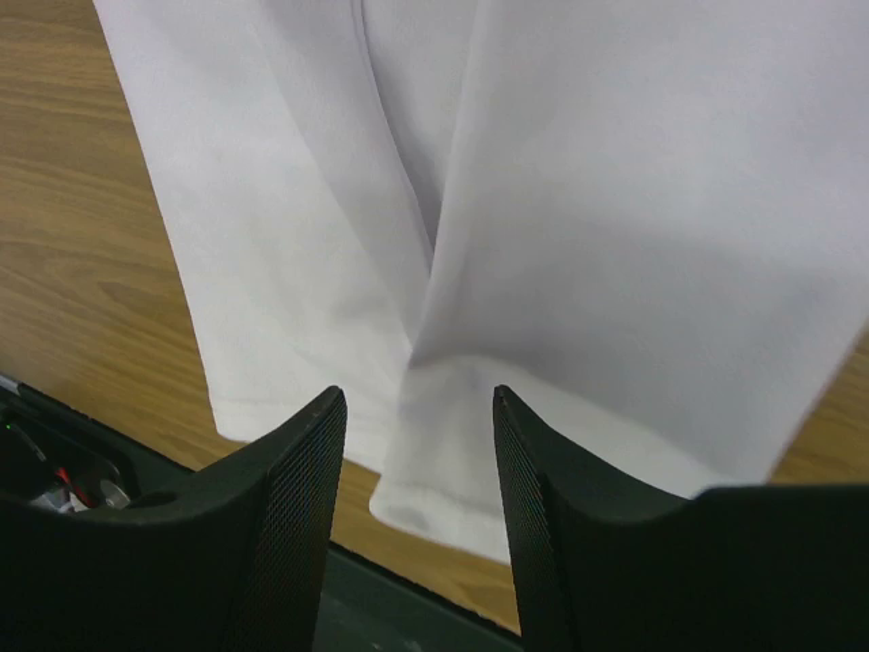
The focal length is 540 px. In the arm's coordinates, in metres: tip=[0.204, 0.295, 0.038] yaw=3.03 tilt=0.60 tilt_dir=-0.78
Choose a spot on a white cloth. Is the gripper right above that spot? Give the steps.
White cloth: at (589, 204)
Going straight down, the gripper lands at: (452, 360)
Error right in the picture ≈ 0.036 m
Error up in the picture ≈ 0.054 m
Picture right, in the arm's axes = (cos(yaw), sin(yaw)) = (cos(3.03), sin(3.03)) = (-0.994, 0.111)
Picture up, in the arm's axes = (-sin(yaw), cos(yaw)) = (-0.111, -0.994)
Move = error right × picture right + error up × picture up = 0.036 × (-0.994, 0.111) + 0.054 × (-0.111, -0.994) = (-0.042, -0.050) m
New position = tip + move = (0.204, 0.295) + (-0.042, -0.050) = (0.162, 0.245) m
Distance to move = √((-0.042)² + (-0.050)²) = 0.065 m
Lined up (within 0.02 m)? 0.065 ≥ 0.02, so no
